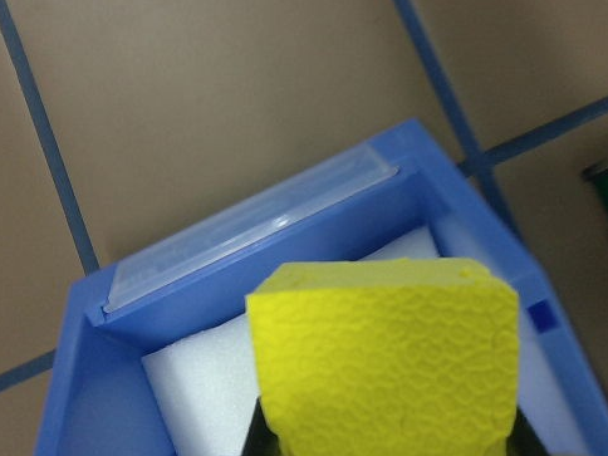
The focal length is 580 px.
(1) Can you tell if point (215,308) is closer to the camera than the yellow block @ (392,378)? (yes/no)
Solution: no
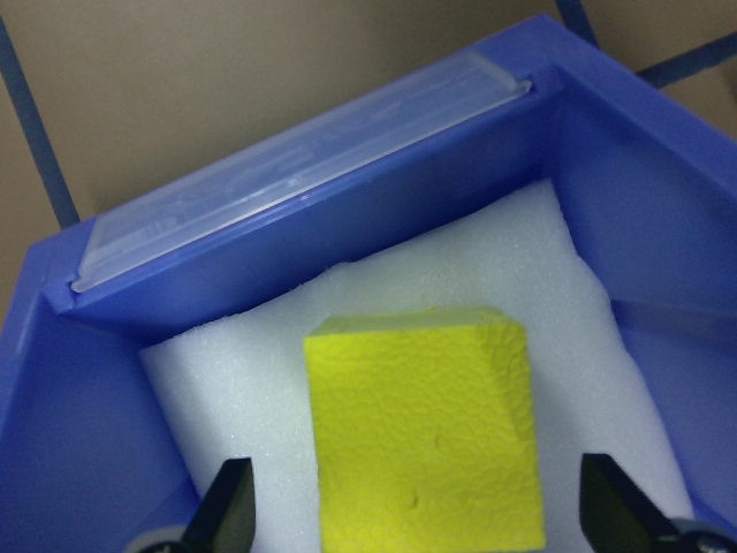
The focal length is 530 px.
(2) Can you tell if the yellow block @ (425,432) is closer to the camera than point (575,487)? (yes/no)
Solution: yes
